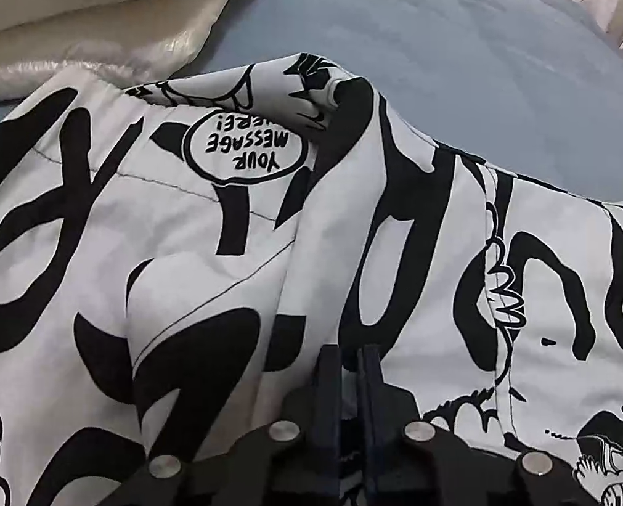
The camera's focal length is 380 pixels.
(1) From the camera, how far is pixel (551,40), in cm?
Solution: 36 centimeters.
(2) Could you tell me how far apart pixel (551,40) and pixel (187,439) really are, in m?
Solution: 0.54 meters.
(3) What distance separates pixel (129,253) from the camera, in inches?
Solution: 4 inches.
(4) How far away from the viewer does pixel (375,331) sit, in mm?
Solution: 107 millimeters.
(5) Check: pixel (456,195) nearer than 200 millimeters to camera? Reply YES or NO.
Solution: YES.
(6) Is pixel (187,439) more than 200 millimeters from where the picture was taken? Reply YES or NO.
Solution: NO.
